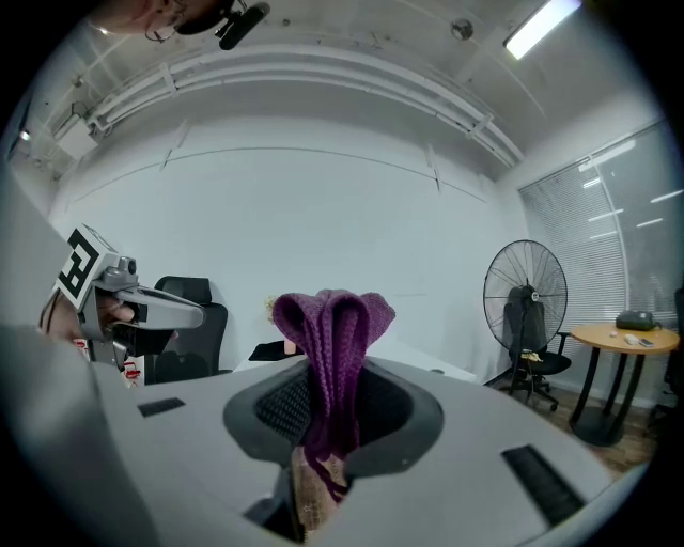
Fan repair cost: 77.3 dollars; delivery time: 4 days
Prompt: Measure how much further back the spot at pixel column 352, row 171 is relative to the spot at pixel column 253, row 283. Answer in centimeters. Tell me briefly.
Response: The gap is 24.5 centimetres.

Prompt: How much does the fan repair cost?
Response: 77.3 dollars

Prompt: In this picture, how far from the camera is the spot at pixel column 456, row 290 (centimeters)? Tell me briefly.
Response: 120.2 centimetres, roughly.

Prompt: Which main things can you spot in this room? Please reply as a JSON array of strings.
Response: ["purple cloth", "gripper", "fan", "wooden table", "office chair", "window blinds", "ceiling light"]

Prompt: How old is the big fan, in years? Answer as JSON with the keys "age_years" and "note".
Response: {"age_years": null, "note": "The fan's age can't be told from the photo."}

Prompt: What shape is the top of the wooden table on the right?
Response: Round

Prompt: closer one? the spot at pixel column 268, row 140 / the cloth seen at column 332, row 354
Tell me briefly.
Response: The cloth seen at column 332, row 354 sits closer.

